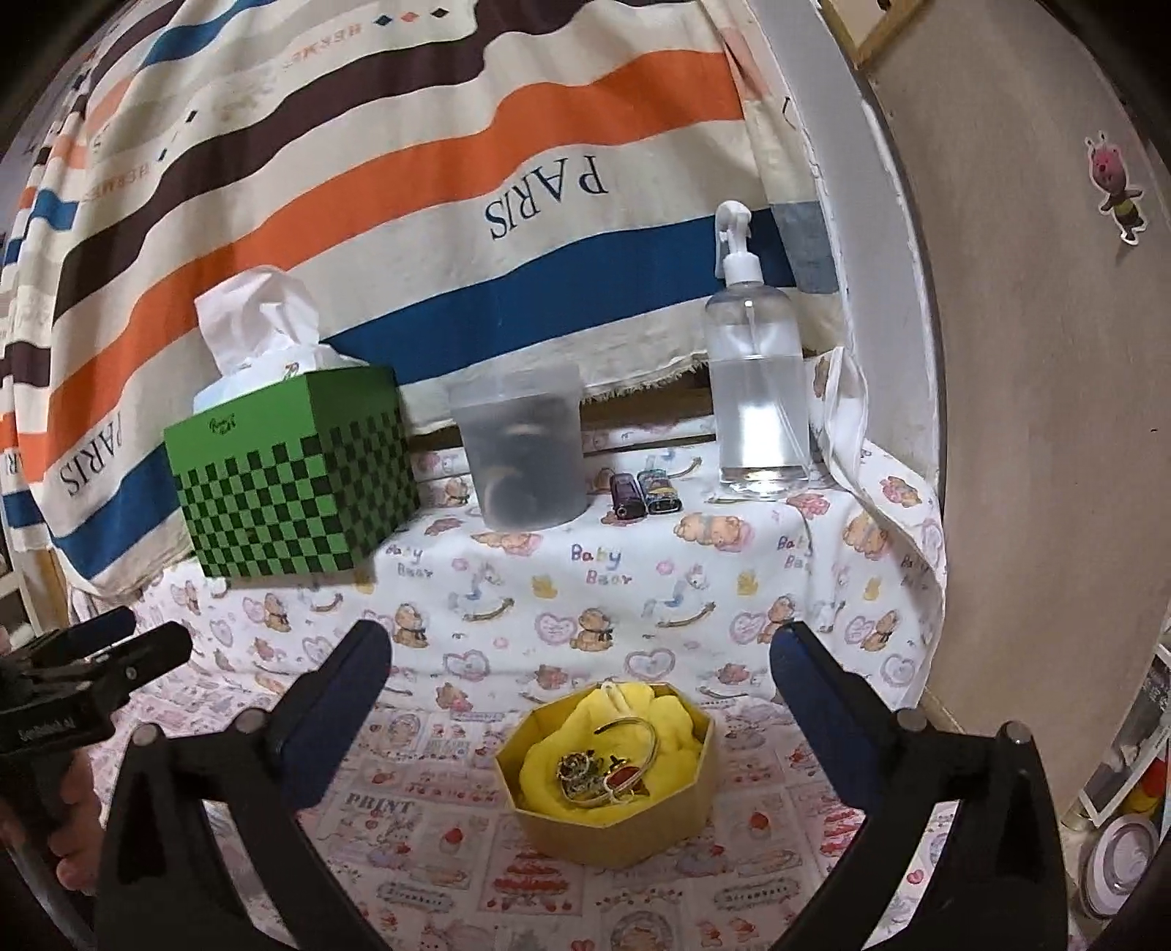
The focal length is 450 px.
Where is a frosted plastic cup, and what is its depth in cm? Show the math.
Pixel: (523, 446)
Opposite edges: (468, 465), (581, 433)
Size in pixels = √((581 - 468)² + (465 - 433)²) = 117 px
Real size ≈ 7.9 cm
Distance from the camera = focal length · real size / size in pixels = 450 · 7.9 / 117 = 30.4 cm
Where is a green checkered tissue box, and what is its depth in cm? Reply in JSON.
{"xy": [290, 477], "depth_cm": 24.9}
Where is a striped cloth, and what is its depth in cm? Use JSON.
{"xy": [438, 183], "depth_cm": 29.2}
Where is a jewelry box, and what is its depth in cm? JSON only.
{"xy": [612, 790], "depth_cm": 19.6}
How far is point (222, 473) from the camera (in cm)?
24.9
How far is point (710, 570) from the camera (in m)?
0.27
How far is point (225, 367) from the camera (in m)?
0.30
